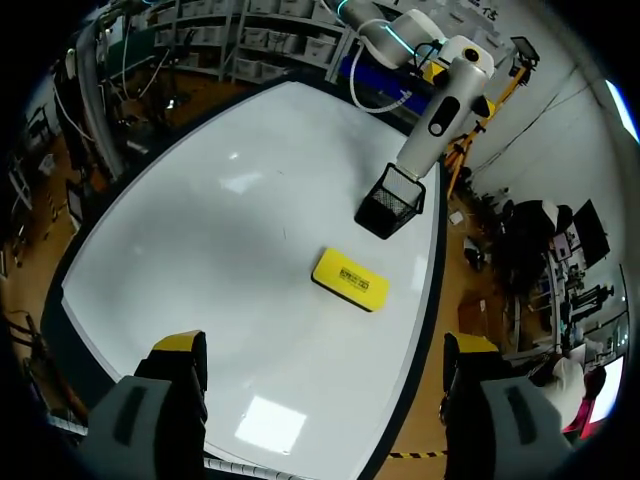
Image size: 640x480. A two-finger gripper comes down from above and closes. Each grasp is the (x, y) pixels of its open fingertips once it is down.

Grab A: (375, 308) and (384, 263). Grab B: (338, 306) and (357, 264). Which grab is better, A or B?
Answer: B

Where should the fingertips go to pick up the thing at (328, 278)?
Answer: [[333, 309], [349, 255]]

